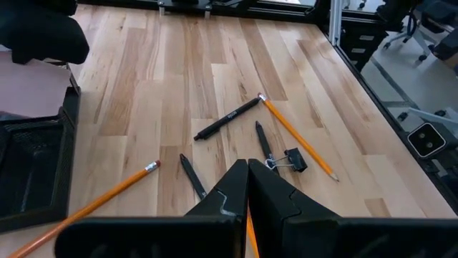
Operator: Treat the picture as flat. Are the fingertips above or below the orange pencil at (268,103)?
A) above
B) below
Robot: B)
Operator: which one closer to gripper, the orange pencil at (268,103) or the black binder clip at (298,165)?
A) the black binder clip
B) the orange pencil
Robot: A)
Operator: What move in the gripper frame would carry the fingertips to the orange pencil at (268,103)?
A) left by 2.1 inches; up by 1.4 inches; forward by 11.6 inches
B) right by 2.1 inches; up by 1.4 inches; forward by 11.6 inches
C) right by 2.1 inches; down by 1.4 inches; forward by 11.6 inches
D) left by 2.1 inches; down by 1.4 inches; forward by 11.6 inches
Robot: C)
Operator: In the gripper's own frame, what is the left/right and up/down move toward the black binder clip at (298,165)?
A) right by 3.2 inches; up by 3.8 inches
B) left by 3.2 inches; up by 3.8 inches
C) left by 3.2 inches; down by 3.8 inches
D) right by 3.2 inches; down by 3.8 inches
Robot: D)
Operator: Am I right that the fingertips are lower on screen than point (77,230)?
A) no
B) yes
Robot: A)
